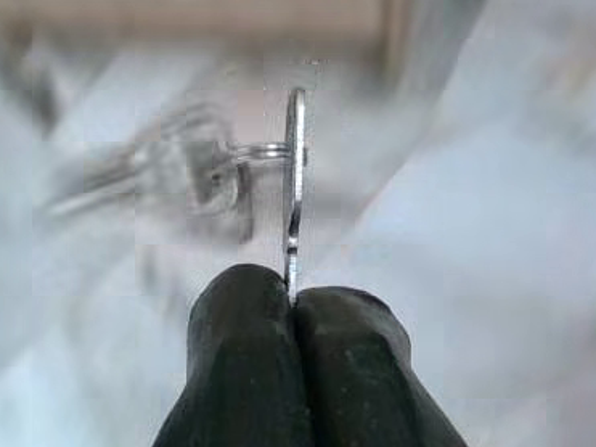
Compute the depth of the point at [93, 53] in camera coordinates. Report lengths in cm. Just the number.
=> 95.9
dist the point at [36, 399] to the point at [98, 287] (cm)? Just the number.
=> 16.0
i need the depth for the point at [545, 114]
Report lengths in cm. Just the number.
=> 85.2
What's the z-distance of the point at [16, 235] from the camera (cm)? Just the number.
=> 85.7
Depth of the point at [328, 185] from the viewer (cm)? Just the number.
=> 83.8
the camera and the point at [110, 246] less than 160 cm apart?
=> yes
